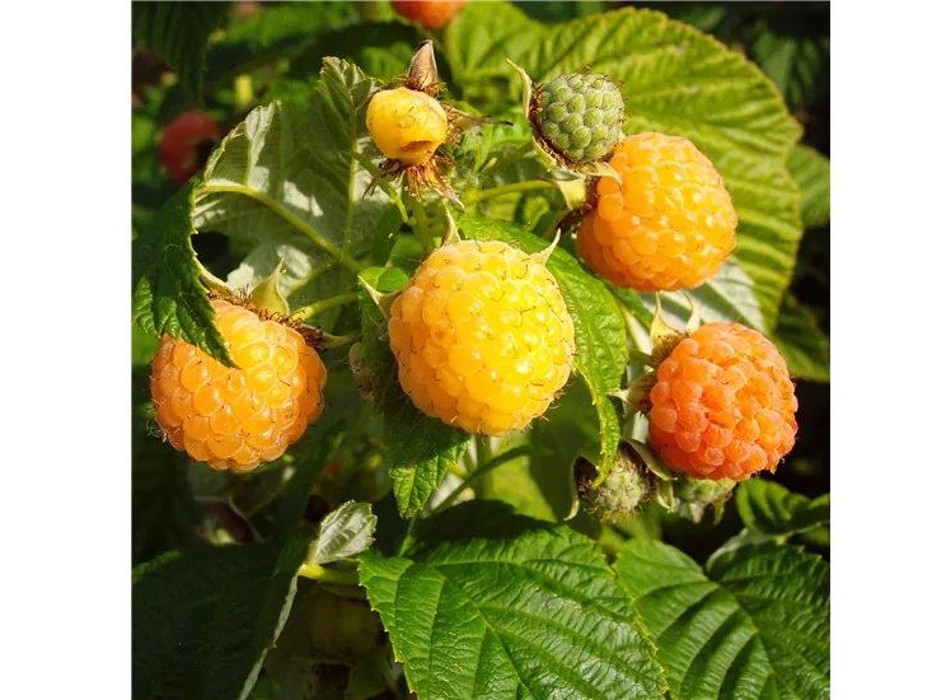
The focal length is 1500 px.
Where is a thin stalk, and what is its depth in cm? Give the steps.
Pixel: (482, 472)
Edges: (434, 509), (525, 446)
Span in the image = sqrt((525 - 434)^2 + (509 - 446)^2) = 111 px
Real span ≈ 1.5 cm
Distance from the camera = focal length * real span / span in the image = 1500 * 1.5 / 111 = 20.3 cm
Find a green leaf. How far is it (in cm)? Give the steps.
Pixel: (586, 321)
Edges: (506, 223), (617, 449)
Span in the image = sqrt((617 - 506)^2 + (449 - 223)^2) = 252 px
Real span ≈ 2.8 cm
Distance from the camera = focal length * real span / span in the image = 1500 * 2.8 / 252 = 16.7 cm
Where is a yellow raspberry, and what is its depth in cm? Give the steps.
Pixel: (482, 336)
Edges: (457, 243), (506, 432)
Span in the image = sqrt((506 - 457)^2 + (432 - 243)^2) = 195 px
Real span ≈ 2.0 cm
Distance from the camera = focal length * real span / span in the image = 1500 * 2.0 / 195 = 15.4 cm
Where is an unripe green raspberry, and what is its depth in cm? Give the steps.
Pixel: (580, 116)
Edges: (539, 85), (617, 144)
Span in the image = sqrt((617 - 539)^2 + (144 - 85)^2) = 98 px
Real span ≈ 1.1 cm
Distance from the camera = focal length * real span / span in the image = 1500 * 1.1 / 98 = 16.8 cm
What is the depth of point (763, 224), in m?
0.230
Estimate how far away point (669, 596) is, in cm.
20.3
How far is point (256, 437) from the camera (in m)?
0.162
